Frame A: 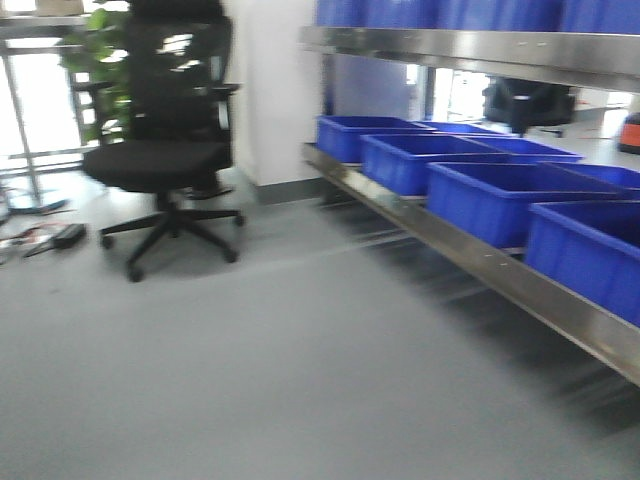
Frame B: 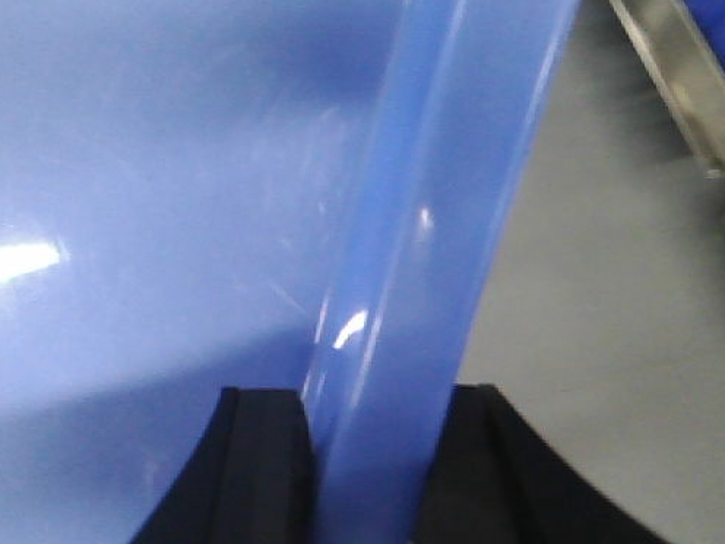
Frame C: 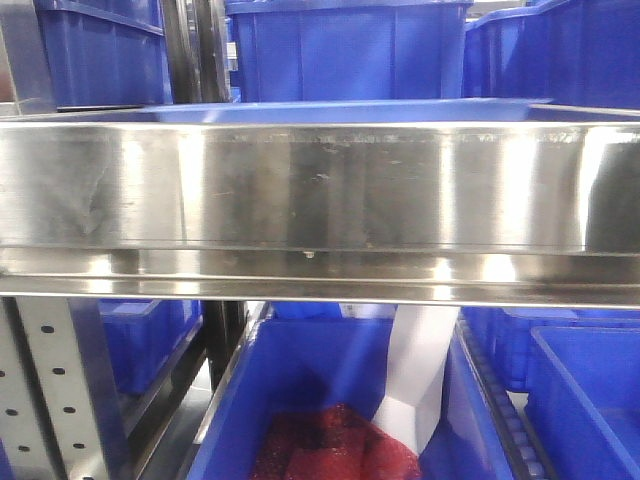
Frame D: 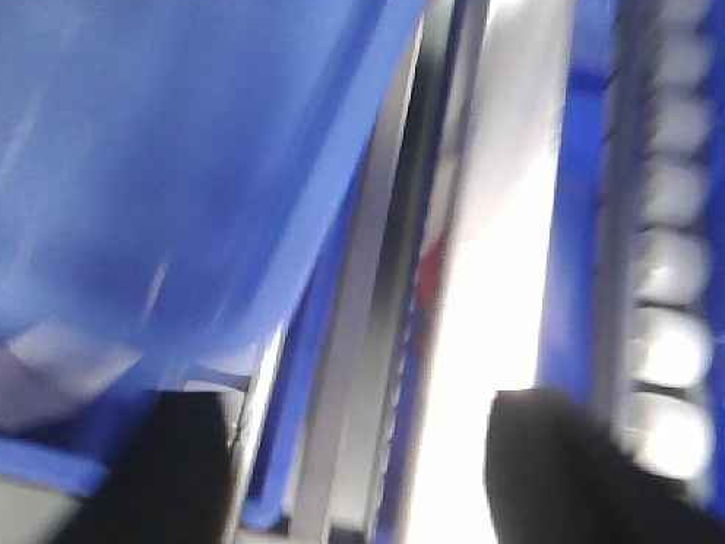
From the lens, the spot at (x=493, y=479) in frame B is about 90 mm away.
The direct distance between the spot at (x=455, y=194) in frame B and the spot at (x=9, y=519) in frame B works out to 120 mm.
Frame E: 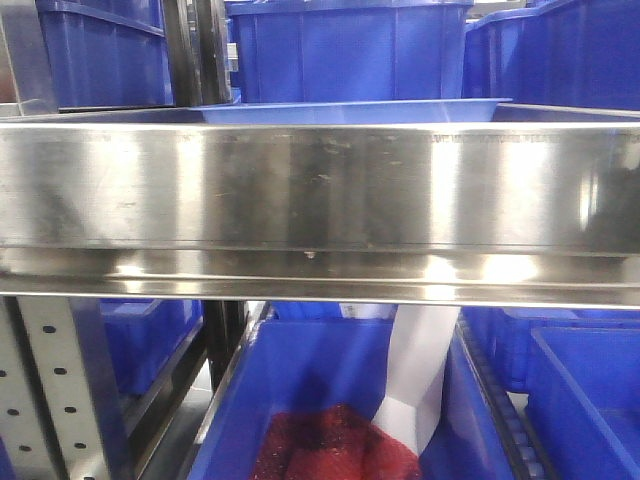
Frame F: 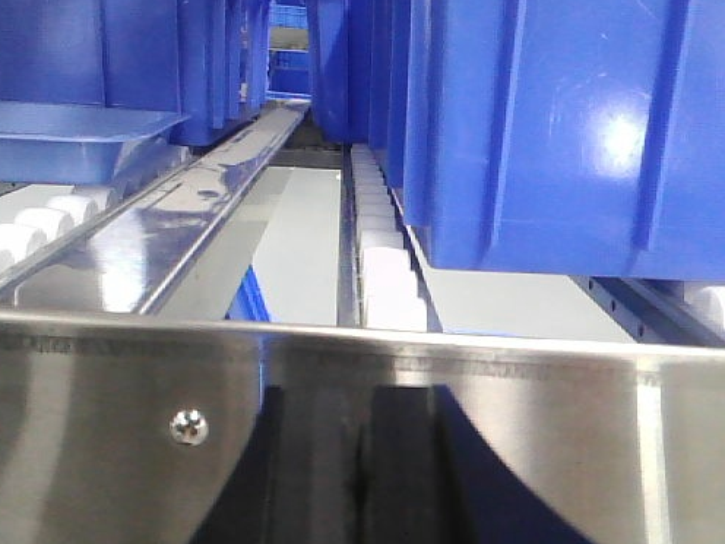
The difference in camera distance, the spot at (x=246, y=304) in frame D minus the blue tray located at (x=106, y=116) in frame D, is -75 mm.
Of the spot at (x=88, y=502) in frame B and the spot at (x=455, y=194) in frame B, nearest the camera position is the spot at (x=455, y=194) in frame B.
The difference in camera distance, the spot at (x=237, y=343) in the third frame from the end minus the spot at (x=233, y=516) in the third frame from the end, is -132 mm.
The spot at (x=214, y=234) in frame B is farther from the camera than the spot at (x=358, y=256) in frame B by 20 mm.
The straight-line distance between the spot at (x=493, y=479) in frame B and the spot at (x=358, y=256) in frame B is 53 mm.
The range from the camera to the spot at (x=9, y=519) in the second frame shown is 152 mm.
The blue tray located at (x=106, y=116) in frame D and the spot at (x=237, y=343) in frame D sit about 139 mm from each other.
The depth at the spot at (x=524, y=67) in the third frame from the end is 312 mm.
